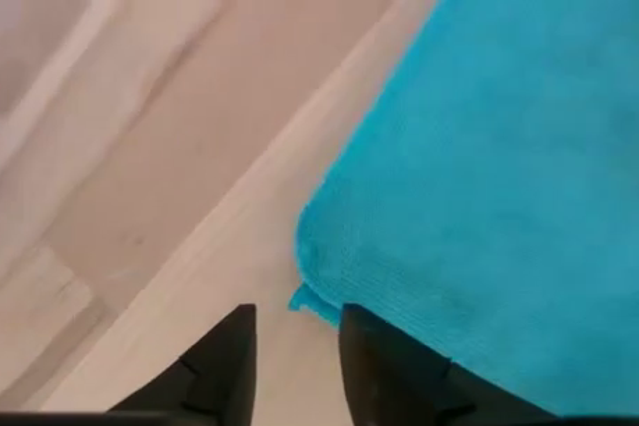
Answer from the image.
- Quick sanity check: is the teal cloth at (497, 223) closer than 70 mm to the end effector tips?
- No.
